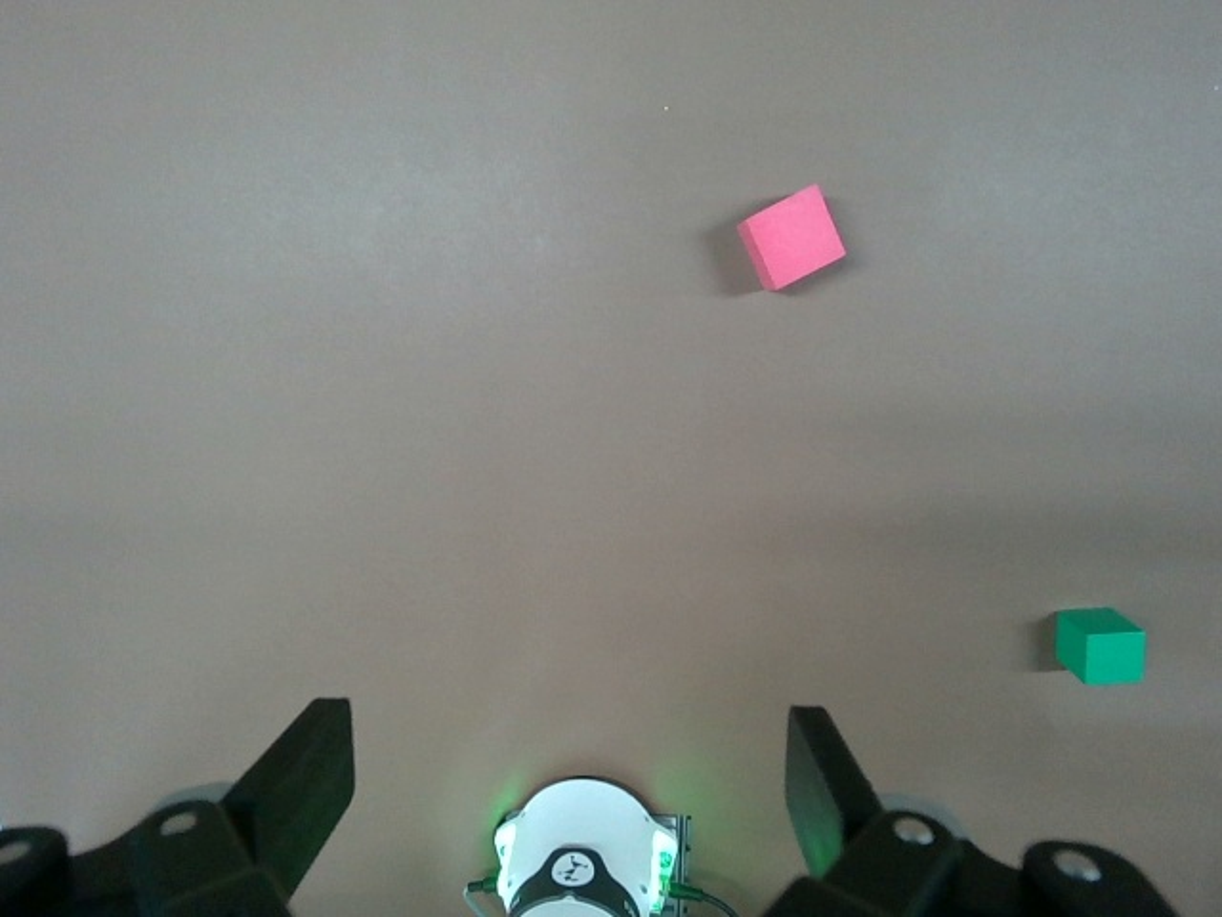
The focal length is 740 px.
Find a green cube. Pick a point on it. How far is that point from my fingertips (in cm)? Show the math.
Where the fingertips would meet: pixel (570, 746), depth: about 16.4 cm
Green cube: pixel (1098, 644), depth: about 64.3 cm
Ahead = object depth - fingertip depth = 64.3 - 16.4 = 47.9 cm
Right of the fingertips: about 43.3 cm
Down from the fingertips: about 9.4 cm
Straight-line distance = sqrt(ahead^2 + right^2 + down^2) = sqrt(47.9^2 + 43.3^2 + 9.4^2) = 65.3 cm
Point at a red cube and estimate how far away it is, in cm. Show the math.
Pixel: (793, 239)
Opposite edges: (775, 203), (808, 276)
Size in pixels = sqrt((808 - 775)^2 + (276 - 203)^2) = 80 px
Physical size: about 6.1 cm
Distance = focal length * physical size / size in pixels = 740 * 6.1 / 80 = 56.4 cm
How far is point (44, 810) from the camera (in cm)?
79.6
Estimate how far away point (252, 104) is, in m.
0.621
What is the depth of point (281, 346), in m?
0.667
